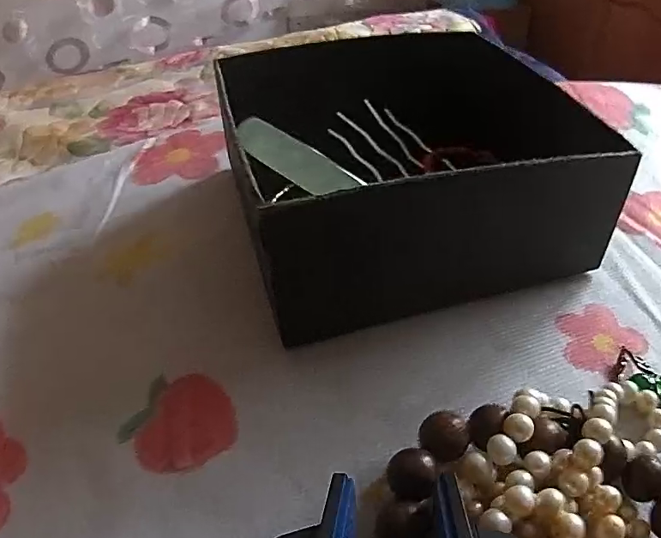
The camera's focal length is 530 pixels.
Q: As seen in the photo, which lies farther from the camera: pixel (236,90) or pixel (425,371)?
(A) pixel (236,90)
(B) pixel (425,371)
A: (A) pixel (236,90)
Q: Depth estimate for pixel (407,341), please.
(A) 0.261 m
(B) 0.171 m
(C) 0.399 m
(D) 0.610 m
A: (B) 0.171 m
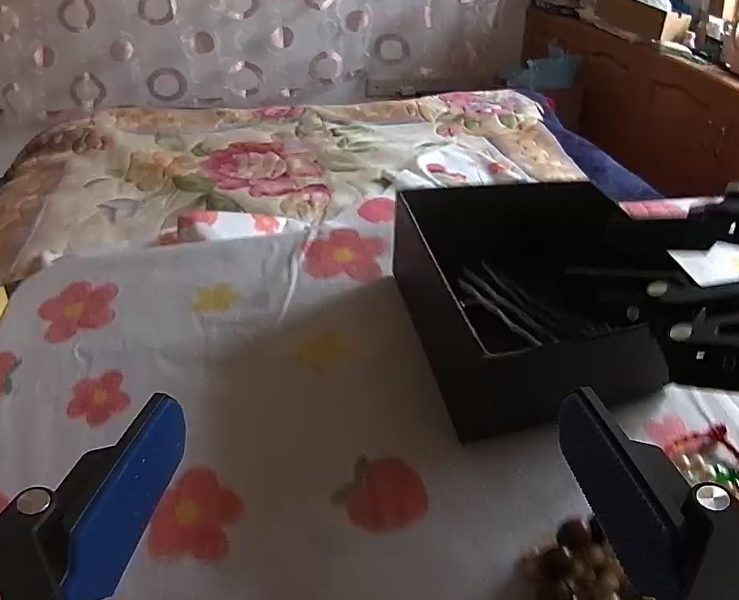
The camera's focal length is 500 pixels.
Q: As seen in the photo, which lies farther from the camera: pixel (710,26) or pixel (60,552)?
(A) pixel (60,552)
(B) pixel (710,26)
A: (B) pixel (710,26)
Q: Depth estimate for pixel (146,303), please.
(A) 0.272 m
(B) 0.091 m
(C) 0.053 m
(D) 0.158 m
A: (A) 0.272 m
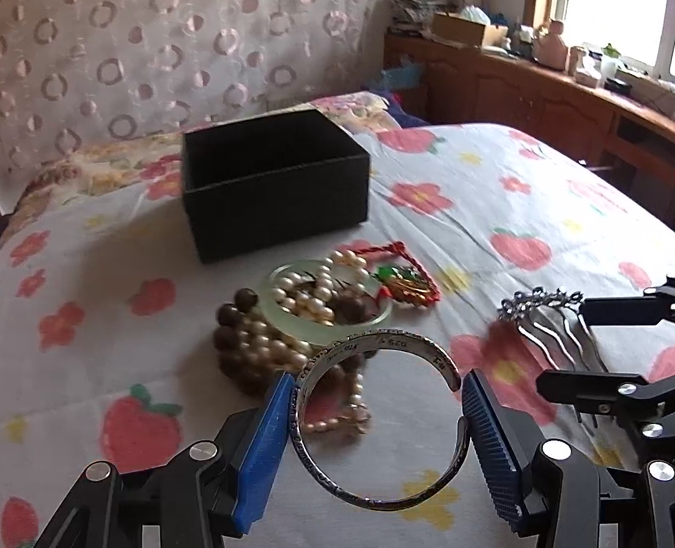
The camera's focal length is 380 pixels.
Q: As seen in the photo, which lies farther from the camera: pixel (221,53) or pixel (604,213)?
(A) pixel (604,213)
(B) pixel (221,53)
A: (B) pixel (221,53)
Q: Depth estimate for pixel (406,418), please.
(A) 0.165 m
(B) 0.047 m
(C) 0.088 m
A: (A) 0.165 m
